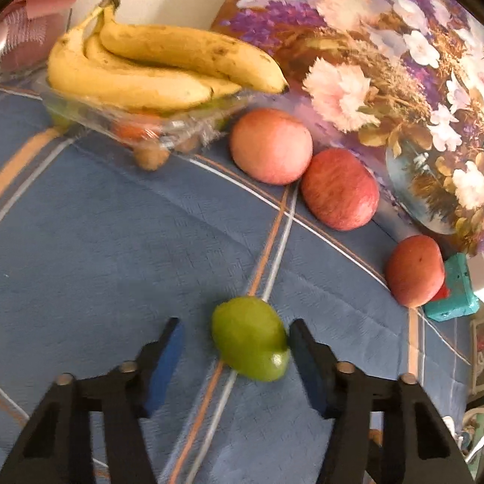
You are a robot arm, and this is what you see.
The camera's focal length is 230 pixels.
How far off is the small green fruit near column 247, row 330 from whoever took this picture? -> Somewhere near 10.9 centimeters.
Does the small green fruit near column 247, row 330 measure less than 2 centimeters from side to side? Yes or no? -> No
